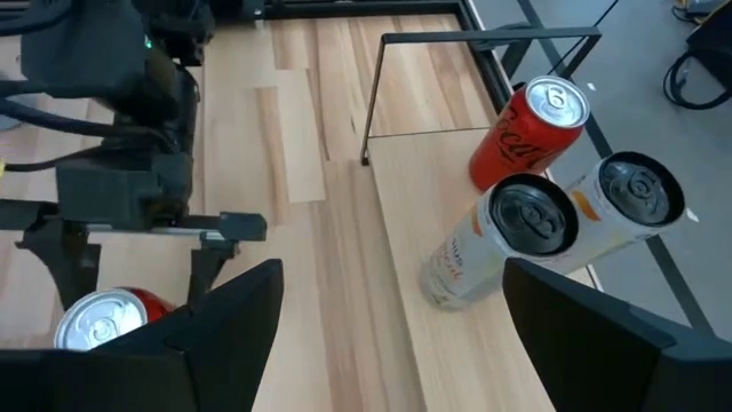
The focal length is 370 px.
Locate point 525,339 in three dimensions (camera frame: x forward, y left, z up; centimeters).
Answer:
(9.6, -4.2, -3.4)

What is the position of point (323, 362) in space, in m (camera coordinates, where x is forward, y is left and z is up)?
(0.353, 0.038, -0.146)

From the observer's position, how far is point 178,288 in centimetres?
36.8

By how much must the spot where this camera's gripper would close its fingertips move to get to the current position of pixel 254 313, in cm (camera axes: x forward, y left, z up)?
(-2.5, 3.5, -0.5)

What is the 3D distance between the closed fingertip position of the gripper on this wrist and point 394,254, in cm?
25.5

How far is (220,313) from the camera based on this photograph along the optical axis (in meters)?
0.072

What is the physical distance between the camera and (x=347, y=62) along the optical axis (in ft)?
1.734

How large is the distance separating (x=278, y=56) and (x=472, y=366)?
454 millimetres

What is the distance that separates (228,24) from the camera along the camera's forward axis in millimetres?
535

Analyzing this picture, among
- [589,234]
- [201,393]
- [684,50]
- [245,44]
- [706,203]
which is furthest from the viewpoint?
[684,50]

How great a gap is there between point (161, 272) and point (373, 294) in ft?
0.706

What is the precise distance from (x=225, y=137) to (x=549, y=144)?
1.161ft

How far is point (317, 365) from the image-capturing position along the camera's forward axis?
13.82 inches

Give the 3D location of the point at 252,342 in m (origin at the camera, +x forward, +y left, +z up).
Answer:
(0.084, 0.025, -0.030)

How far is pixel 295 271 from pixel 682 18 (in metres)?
2.812

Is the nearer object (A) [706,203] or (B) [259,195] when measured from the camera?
(B) [259,195]

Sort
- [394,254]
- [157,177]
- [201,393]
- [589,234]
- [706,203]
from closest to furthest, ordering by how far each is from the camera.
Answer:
[201,393] < [157,177] < [589,234] < [394,254] < [706,203]

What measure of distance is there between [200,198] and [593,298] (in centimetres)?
40.8

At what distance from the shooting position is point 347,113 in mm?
488

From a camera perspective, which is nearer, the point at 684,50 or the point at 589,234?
the point at 589,234

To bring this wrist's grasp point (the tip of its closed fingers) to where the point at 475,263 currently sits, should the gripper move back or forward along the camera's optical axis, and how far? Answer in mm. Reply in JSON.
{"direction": "forward", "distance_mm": 132}

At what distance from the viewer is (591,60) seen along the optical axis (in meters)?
1.890

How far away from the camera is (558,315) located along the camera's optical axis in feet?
0.269

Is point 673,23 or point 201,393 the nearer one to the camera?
point 201,393

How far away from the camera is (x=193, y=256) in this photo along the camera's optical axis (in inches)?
10.65

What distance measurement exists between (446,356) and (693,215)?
1.765m

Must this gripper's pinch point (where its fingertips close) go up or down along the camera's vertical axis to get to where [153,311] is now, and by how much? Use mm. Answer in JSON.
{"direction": "down", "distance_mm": 51}
